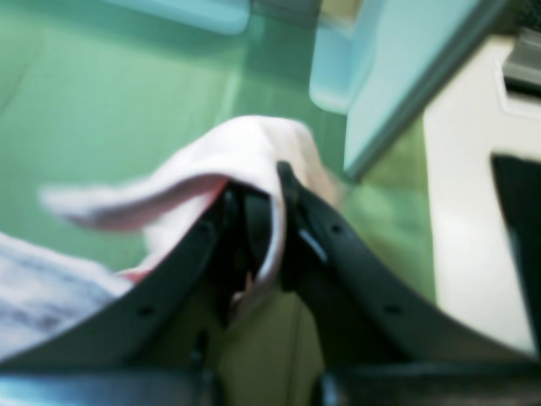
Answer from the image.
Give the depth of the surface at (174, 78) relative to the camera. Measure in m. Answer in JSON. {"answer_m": 0.409}
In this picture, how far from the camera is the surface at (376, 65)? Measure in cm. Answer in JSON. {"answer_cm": 34.5}
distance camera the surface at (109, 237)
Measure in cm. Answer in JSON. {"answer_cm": 33.0}
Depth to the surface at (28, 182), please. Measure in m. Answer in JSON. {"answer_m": 0.337}
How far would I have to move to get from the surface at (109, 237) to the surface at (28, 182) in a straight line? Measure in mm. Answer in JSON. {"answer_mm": 110}
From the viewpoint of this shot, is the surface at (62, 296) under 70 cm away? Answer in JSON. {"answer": true}
